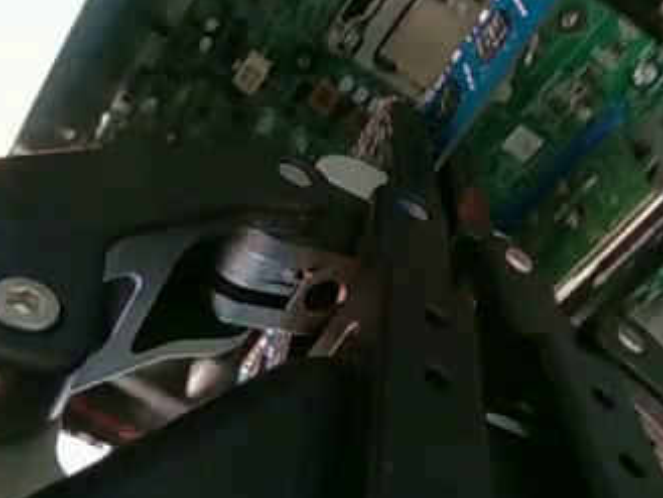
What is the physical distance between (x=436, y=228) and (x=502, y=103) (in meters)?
0.218

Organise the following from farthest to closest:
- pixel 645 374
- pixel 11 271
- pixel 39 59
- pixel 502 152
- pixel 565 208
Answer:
pixel 502 152, pixel 565 208, pixel 39 59, pixel 645 374, pixel 11 271

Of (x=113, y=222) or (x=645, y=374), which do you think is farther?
(x=645, y=374)

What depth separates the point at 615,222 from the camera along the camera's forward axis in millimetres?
271

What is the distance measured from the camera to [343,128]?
1.103 feet

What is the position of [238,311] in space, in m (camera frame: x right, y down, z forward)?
(-0.013, 0.009, 0.115)

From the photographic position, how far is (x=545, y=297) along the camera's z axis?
4.80 inches

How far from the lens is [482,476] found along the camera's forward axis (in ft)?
0.251

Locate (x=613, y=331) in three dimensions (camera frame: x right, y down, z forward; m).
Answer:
(0.043, 0.012, 0.120)

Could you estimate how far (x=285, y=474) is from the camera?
7.6 cm

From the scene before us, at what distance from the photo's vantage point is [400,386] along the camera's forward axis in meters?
0.083

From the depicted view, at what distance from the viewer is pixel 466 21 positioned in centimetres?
30.2

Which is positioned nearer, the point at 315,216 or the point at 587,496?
the point at 587,496

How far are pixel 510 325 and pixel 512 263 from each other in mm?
19

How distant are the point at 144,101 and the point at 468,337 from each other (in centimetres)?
27.4

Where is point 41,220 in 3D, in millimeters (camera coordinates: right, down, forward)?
(-31, -3, 87)

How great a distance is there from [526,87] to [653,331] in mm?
131

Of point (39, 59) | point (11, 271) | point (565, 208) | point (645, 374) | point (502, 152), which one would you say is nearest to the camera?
point (11, 271)

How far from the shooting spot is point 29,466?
2.97 inches

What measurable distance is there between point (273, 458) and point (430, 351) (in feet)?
0.075

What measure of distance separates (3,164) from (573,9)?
10.25 inches

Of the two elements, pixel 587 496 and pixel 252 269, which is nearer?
pixel 587 496

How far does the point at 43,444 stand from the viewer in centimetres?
7.8
